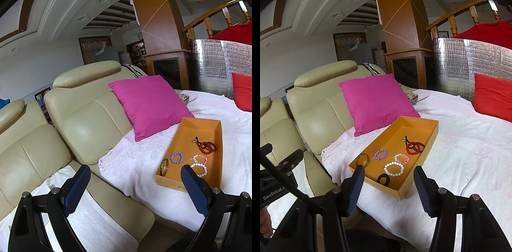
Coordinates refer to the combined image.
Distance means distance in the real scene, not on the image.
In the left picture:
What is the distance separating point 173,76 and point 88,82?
0.790 m

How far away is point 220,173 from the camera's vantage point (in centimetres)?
25.0

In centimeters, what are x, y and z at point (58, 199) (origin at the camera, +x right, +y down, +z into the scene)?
(-5.0, 5.1, 6.3)

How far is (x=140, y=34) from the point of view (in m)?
3.947

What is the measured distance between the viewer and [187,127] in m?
0.561

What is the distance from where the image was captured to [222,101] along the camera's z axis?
623 mm

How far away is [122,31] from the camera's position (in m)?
4.261

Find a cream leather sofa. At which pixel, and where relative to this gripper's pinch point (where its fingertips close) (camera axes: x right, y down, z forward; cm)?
[80,124], offset (-24.0, -5.4, 45.3)

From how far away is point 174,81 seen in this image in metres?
1.042

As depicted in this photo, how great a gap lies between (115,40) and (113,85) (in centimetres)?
538.3

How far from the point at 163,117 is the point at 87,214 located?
542 millimetres

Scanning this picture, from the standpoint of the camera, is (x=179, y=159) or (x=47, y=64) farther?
(x=47, y=64)

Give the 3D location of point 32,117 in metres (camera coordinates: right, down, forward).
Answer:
(-0.608, -0.069, 0.597)

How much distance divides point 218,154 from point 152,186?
0.897 ft

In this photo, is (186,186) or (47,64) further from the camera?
(47,64)

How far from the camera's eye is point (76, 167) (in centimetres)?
57.5

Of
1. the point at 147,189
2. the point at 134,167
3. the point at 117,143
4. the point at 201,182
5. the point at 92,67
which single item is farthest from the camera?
the point at 92,67

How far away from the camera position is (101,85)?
2.472 feet

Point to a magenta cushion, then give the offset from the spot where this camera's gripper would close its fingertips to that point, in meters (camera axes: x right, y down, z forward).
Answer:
[150, 105], offset (0.114, -0.150, 0.462)
